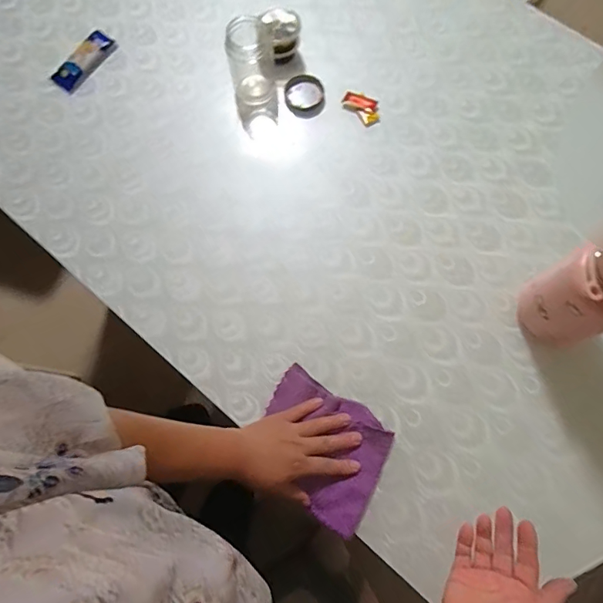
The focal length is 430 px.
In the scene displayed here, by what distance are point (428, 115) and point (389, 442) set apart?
20.08 inches

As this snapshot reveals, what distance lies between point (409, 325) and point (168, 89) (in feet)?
1.814

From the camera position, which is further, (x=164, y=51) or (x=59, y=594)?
(x=164, y=51)

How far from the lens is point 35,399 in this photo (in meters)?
0.354

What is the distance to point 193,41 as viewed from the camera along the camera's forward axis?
0.760 meters

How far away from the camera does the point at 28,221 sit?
0.681 meters

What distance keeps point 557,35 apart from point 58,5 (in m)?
0.879

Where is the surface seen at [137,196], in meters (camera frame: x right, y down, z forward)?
(-0.254, -0.163, 0.674)

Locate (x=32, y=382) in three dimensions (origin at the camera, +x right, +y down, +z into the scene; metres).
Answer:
(-0.219, 0.066, 0.355)

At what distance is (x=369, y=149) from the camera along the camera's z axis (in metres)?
0.691

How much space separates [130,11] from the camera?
776mm

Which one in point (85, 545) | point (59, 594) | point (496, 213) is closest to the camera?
point (59, 594)

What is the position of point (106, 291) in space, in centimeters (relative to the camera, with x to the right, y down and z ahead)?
(-28.9, -1.4, 64.2)

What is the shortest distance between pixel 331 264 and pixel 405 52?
0.405 metres

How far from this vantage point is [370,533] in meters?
0.547

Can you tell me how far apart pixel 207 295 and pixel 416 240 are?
1.041 ft

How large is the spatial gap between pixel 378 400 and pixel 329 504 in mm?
146

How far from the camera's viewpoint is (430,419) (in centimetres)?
57.7

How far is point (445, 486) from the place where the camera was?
21.79 inches

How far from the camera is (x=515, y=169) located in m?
0.674

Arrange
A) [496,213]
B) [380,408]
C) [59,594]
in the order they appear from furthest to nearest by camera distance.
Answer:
1. [496,213]
2. [380,408]
3. [59,594]

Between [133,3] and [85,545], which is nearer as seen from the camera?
[85,545]

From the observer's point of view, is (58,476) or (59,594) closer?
(59,594)
